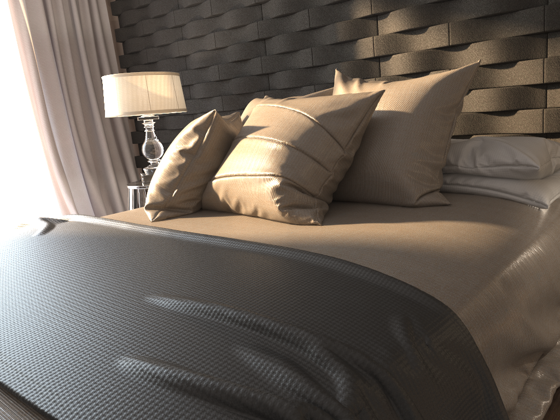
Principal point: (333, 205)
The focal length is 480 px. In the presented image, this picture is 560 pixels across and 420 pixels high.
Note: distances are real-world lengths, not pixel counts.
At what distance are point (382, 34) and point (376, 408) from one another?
2.06 metres

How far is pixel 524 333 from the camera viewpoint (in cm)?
110

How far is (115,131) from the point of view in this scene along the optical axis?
390 cm

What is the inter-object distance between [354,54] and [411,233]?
147 centimetres

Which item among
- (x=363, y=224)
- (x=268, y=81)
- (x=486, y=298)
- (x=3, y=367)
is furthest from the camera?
(x=268, y=81)

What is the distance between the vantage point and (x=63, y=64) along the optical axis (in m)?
3.54

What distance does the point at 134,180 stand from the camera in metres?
3.91

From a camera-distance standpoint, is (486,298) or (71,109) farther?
(71,109)

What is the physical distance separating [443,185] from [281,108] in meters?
0.66

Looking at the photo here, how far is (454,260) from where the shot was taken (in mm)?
1151

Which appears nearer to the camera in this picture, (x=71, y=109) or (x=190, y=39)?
(x=190, y=39)

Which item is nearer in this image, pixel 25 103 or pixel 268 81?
pixel 268 81

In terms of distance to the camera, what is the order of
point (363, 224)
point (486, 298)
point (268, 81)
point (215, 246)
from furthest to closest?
point (268, 81), point (363, 224), point (215, 246), point (486, 298)

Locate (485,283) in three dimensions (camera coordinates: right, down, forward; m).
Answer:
(0.34, 0.17, 1.08)

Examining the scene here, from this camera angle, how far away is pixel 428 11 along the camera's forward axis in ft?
7.18

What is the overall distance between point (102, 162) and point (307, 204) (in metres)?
2.84

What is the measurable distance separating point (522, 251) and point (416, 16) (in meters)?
1.37

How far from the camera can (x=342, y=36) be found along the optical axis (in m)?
2.48

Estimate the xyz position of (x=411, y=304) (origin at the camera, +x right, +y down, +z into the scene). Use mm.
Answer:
(147, 186, 903)

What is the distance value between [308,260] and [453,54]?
150 centimetres

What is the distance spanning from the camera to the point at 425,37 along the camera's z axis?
87.9 inches

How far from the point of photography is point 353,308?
2.85 feet

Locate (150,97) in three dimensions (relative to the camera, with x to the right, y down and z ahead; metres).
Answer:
(-1.02, -0.60, 2.68)
